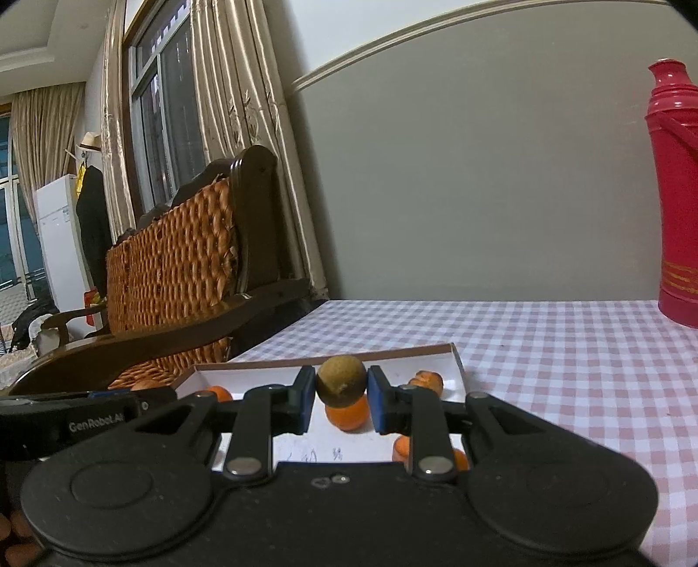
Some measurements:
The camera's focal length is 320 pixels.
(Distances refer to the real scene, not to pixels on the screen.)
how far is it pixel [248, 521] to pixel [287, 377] About 330 mm.
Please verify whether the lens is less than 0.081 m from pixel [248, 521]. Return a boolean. True
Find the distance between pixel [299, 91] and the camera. About 678 mm.
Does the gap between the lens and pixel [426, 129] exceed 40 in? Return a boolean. False
